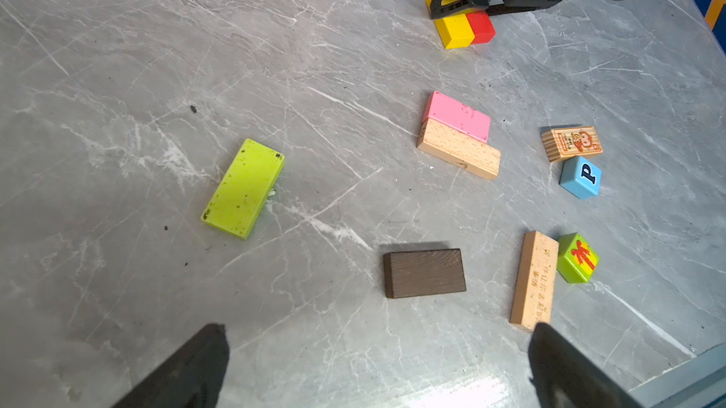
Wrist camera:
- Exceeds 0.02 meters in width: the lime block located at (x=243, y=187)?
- yep
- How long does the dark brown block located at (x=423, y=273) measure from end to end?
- 0.062 meters
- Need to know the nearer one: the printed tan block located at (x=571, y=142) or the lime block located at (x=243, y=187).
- the lime block
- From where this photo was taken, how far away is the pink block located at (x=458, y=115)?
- 0.290 meters
